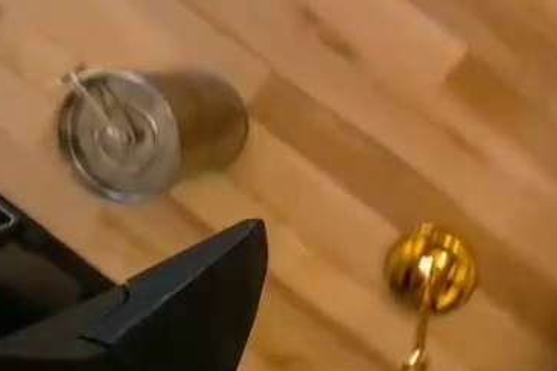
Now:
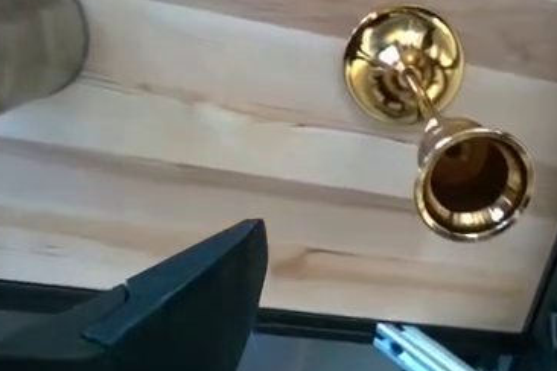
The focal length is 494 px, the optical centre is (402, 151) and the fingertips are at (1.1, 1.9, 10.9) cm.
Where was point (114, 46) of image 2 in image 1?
[252, 162]
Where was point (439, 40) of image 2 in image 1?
[461, 268]
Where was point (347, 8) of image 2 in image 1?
[412, 213]
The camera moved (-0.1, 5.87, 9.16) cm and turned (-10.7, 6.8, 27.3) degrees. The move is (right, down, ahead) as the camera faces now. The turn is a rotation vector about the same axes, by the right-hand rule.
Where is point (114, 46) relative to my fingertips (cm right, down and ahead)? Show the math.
Match in image 1: (252, 162)
Lens distortion: small
Without the rotation = (252, 162) rotated by (10.7, -6.8, -27.3) degrees = (188, 156)
Disparity in y = 156 − 46 = 110 px
Pixels from centre = 156 − 151 = 5 px
Depth = (focal length × move down − pixels from centre × move ahead) ÷ disparity = (494 × 5.87 − 5 × 9.16) ÷ 110 = (2899.78 − 45.8) ÷ 110 = 2853.98 ÷ 110 = 25.9 cm
Right of the camera = (x − centre x) × depth ÷ focal length = (114 − 402) × 25.9 ÷ 494 = -15.1 cm
Down from the camera = (y − centre y) × depth ÷ focal length = (46 − 151) × 25.9 ÷ 494 = -5.5 cm
Offset = (right, down, depth) − fingertips = (-15.1, -5.5, 25.9) − (1.1, 1.9, 10.9) = (-16.2, -7.4, 15.0) cm
Between the fingers? no
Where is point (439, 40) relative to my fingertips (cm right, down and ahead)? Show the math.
Match in image 1: (461, 268)
Lens distortion: small
Without the rotation = (461, 268) rotated by (10.7, -6.8, -27.3) degrees = (428, 151)
Disparity in y = 151 − 40 = 111 px
Pixels from centre = 151 − 151 = 0 px
Depth = (focal length × move down − pixels from centre × move ahead) ÷ disparity = (494 × 5.87 − 0 × 9.16) ÷ 111 = (2899.78 − 0) ÷ 111 = 2899.78 ÷ 111 = 26.1 cm
Right of the camera = (x − centre x) × depth ÷ focal length = (439 − 402) × 26.1 ÷ 494 = 2.0 cm
Down from the camera = (y − centre y) × depth ÷ focal length = (40 − 151) × 26.1 ÷ 494 = -5.9 cm
Offset = (right, down, depth) − fingertips = (2.0, -5.9, 26.1) − (1.1, 1.9, 10.9) = (0.9, -7.8, 15.2) cm
Between the fingers? no
